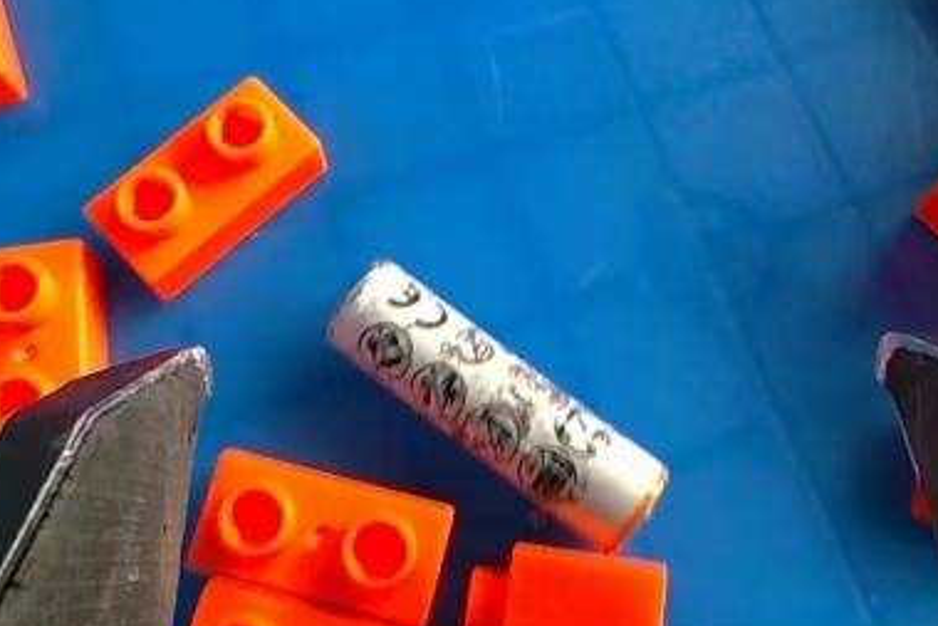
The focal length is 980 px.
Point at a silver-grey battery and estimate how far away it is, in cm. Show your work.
Pixel: (582, 473)
Endpoints: (350, 297), (645, 518)
Size in pixels = sqrt((645 - 350)^2 + (518 - 297)^2) = 369 px
Actual size ≈ 4.8 cm
Depth = focal length * actual size / size in pixels = 980 * 4.8 / 369 = 12.7 cm
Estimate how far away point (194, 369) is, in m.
0.100
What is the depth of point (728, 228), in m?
0.151
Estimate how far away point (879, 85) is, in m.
0.159
